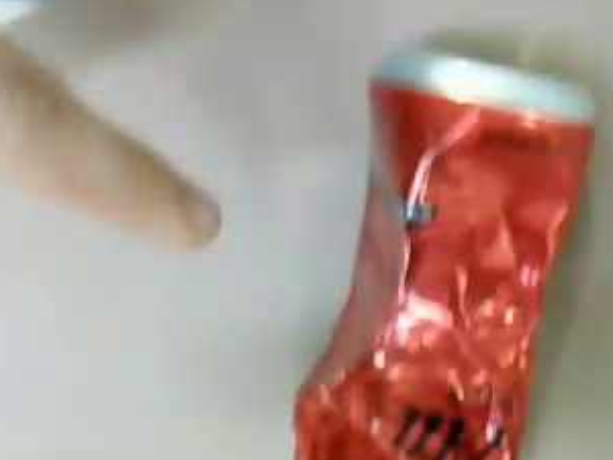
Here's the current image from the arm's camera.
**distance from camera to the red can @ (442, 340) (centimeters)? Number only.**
15.3

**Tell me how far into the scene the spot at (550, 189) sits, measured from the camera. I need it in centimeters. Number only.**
14.4

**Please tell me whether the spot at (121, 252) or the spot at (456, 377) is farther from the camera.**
spot at (121, 252)

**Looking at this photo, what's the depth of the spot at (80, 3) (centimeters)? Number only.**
22.1

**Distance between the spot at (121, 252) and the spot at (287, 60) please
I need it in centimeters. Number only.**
7.9

